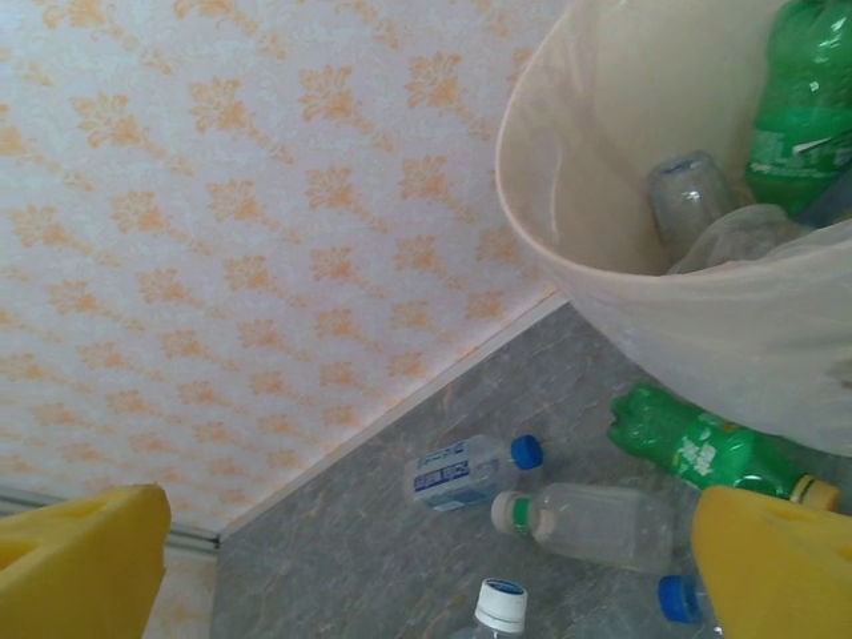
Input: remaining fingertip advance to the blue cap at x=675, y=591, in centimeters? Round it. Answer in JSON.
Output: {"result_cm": 18}
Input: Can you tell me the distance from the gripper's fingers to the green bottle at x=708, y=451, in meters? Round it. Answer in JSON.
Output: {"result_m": 0.36}
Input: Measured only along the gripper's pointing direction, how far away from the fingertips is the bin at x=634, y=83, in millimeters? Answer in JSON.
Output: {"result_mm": 325}
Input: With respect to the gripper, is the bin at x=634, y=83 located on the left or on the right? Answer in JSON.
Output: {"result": "right"}
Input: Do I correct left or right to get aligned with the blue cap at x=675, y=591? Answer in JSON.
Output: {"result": "right"}
